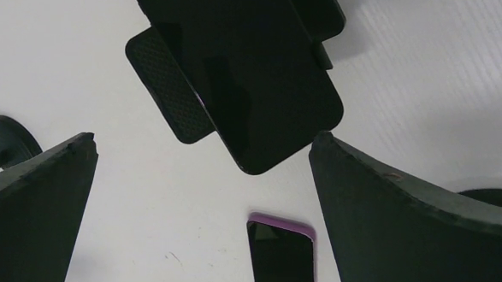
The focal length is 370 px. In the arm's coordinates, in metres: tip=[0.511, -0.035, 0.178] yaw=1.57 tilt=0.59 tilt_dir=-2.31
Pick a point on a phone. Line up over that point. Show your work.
Phone: at (281, 238)
Spot straight below the gripper: (255, 77)
Offset right in the image ≈ 0.008 m
Offset up in the image ≈ -0.220 m
Image right, in the arm's axes = (cos(yaw), sin(yaw)) = (cos(1.57), sin(1.57)) = (0.001, 1.000)
Image up, in the arm's axes = (-sin(yaw), cos(yaw)) = (-1.000, 0.001)
Move = offset right · image right + offset up · image up = 0.008 · (0.001, 1.000) + (-0.220) · (-1.000, 0.001) = (0.220, 0.008) m
Goal = tip + move = (0.511, -0.035) + (0.220, 0.008) = (0.731, -0.027) m
Length of the move = √(0.220² + 0.008²) = 0.220 m
Lined up before moving (within 0.02 m)? 0.220 ≥ 0.02, so no
